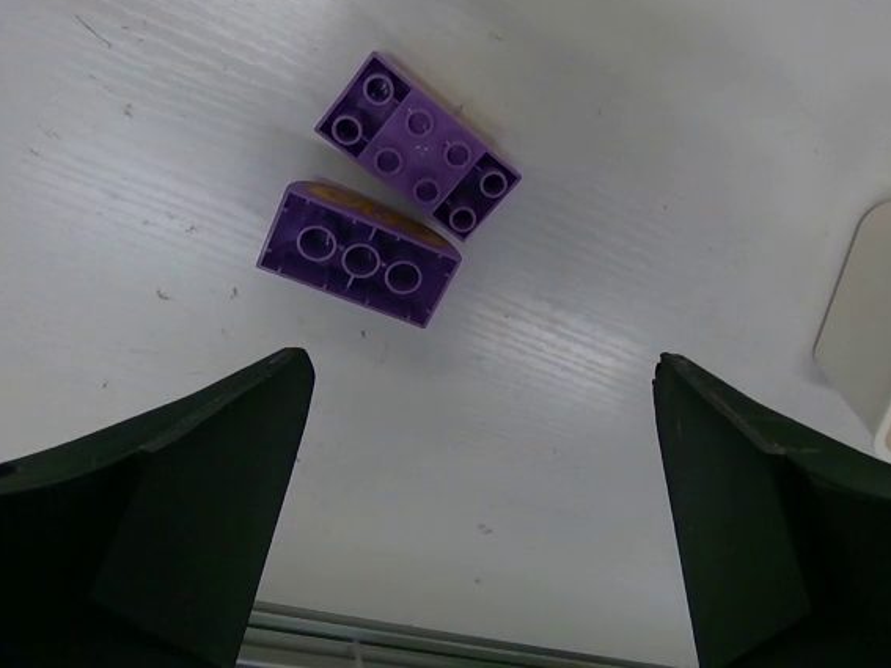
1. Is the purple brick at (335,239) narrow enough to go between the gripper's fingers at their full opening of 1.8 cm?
no
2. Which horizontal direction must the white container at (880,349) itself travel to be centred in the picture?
left
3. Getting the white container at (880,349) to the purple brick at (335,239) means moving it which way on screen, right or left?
left
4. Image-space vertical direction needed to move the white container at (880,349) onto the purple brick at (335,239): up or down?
up
